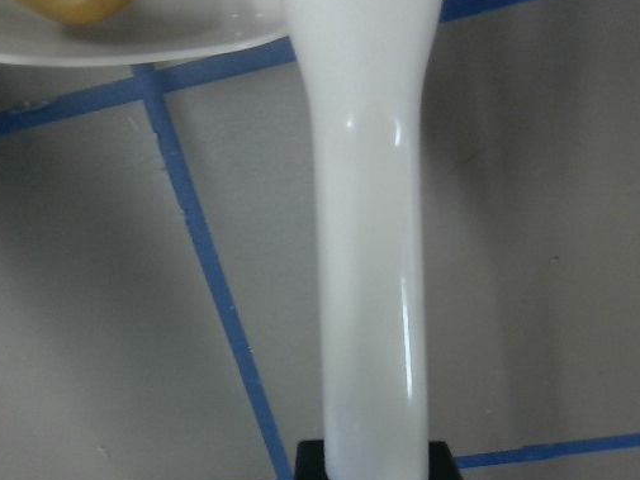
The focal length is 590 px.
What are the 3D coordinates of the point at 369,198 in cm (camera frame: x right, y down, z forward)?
(1.0, -0.8, 11.7)

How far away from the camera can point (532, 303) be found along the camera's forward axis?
0.925ft

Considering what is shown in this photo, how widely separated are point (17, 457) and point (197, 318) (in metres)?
0.162

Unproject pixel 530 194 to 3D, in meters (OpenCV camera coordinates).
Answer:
(0.093, -0.020, 0.260)

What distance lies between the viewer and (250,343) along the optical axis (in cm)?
30.5

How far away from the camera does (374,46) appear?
0.114m

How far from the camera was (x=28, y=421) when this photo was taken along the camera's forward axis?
341mm

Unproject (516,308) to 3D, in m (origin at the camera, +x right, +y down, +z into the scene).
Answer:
(0.095, 0.033, 0.284)

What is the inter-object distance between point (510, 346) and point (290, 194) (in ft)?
0.440

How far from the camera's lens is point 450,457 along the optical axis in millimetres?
143

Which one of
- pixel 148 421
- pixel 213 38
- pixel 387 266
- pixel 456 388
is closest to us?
pixel 387 266

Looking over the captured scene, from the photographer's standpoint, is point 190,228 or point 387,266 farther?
point 190,228

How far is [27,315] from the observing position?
0.309m

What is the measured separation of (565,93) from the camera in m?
0.241

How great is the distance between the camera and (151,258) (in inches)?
11.37

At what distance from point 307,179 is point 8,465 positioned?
26.7 cm

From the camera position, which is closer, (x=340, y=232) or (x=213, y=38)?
(x=340, y=232)

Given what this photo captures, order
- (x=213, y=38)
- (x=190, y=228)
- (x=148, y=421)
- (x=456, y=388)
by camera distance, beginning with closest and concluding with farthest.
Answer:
(x=213, y=38) < (x=190, y=228) < (x=456, y=388) < (x=148, y=421)

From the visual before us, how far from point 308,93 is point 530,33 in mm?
147

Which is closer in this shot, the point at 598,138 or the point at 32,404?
the point at 598,138

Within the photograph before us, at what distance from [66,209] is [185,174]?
6.3cm

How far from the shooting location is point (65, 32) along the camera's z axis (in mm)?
238

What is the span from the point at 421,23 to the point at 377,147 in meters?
0.026
